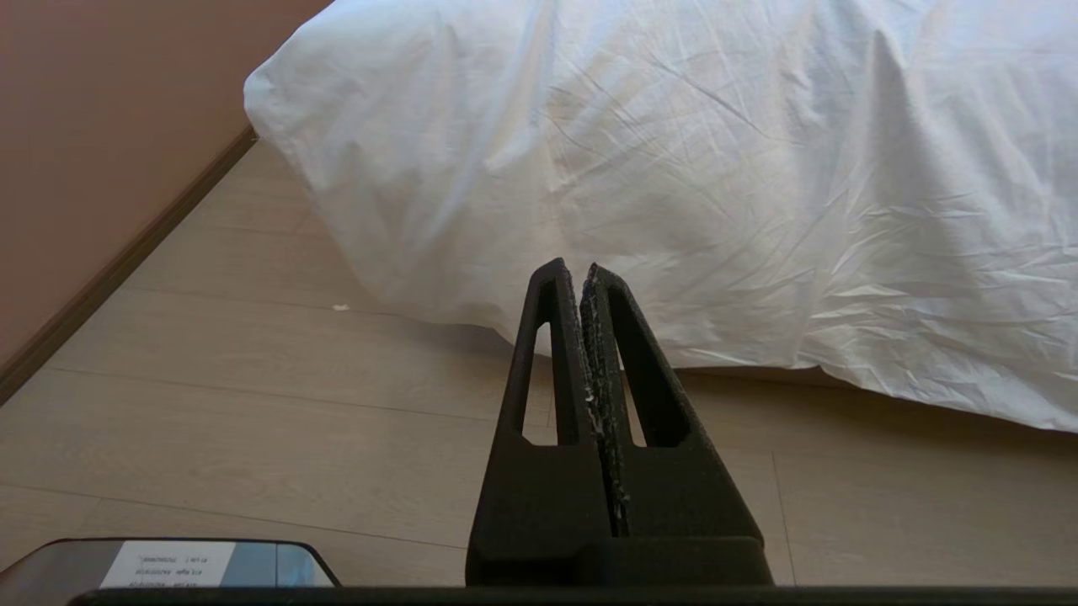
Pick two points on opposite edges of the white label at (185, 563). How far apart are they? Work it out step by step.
Real size ≈ 9.6 cm
Edge pixels: (112, 563), (226, 563)
Size in pixels = 226 − 112 = 114 px
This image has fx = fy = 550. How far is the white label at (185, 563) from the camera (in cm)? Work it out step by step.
Distance from the camera = focal length × real size ÷ size in pixels = 550 × 9.6 ÷ 114 = 46.3 cm
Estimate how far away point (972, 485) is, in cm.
77.1
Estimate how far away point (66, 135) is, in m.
0.935
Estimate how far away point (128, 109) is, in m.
1.047
